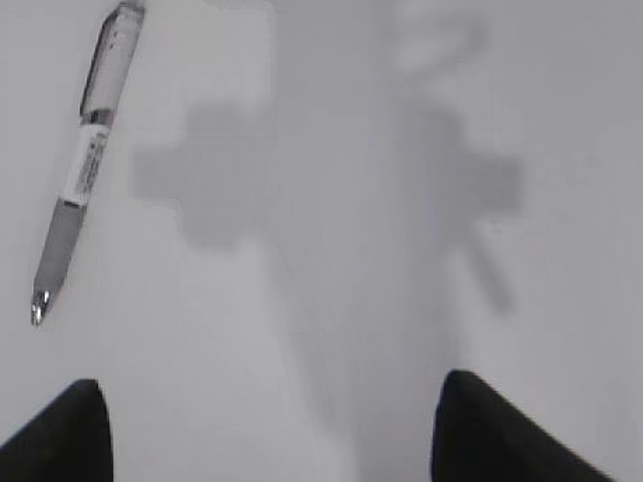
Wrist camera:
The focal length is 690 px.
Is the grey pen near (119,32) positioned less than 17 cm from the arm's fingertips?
no

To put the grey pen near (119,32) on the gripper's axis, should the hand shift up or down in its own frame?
up

